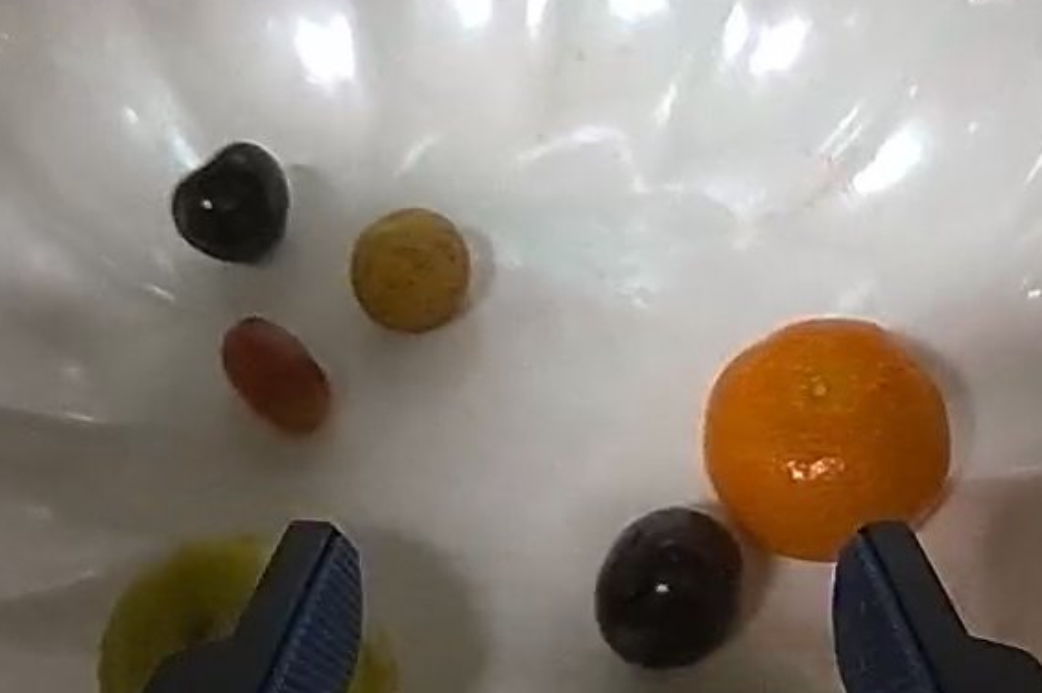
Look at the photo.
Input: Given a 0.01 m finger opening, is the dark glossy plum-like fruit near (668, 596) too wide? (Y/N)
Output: Y
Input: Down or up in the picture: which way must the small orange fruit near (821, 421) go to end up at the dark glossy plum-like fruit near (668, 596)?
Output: Down
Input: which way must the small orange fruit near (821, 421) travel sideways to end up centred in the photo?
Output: Left
